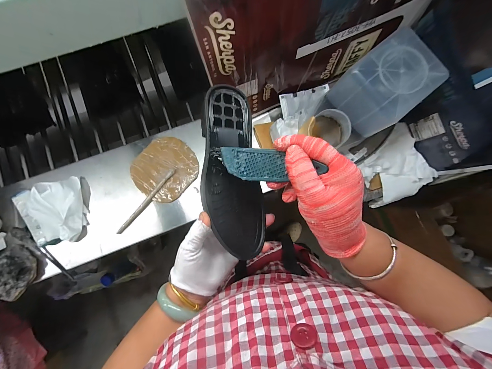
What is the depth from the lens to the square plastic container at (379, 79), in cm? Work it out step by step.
Edges: (349, 145), (444, 66)
True size parallel to the image plane ~ 25.5 cm
Size in pixels = sqrt((444 - 349)**2 + (145 - 66)**2) = 124 px
Focal length ~ 220 px
Distance from the camera = focal length * true size / size in pixels = 220 * 25.5 / 124 = 45.2 cm
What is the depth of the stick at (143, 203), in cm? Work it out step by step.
Edges: (175, 169), (119, 234)
True size parallel to the image plane ~ 20.6 cm
Size in pixels = sqrt((175 - 119)**2 + (234 - 169)**2) = 86 px
Distance from the camera = focal length * true size / size in pixels = 220 * 20.6 / 86 = 52.7 cm
